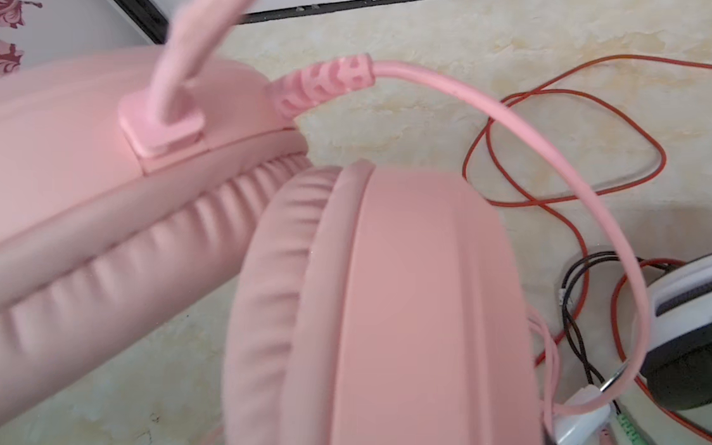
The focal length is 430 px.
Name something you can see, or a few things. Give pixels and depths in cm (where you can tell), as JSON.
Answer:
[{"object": "pink headset", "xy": [389, 345]}, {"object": "white splitter", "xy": [579, 421], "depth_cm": 22.1}]

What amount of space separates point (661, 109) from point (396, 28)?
30.5 centimetres

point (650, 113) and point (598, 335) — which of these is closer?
point (598, 335)

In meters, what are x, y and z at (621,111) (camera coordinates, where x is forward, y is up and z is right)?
(0.330, 0.088, 0.230)

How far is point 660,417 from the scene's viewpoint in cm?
24.9

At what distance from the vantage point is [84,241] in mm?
75

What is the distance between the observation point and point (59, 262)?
0.244ft

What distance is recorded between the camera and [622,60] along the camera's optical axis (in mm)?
349

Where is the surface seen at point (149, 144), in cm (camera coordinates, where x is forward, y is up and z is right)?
(7.7, 1.3, -3.4)

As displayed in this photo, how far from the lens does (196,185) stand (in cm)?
8.3

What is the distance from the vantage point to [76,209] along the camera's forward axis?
7.4 centimetres

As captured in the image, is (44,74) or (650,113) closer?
(44,74)

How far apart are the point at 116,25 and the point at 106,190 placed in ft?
2.487

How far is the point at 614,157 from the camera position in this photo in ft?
1.043

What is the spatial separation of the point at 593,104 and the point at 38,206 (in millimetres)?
387

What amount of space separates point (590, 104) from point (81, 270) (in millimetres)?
383

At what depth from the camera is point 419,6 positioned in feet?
1.632

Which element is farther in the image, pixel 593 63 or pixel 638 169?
pixel 593 63
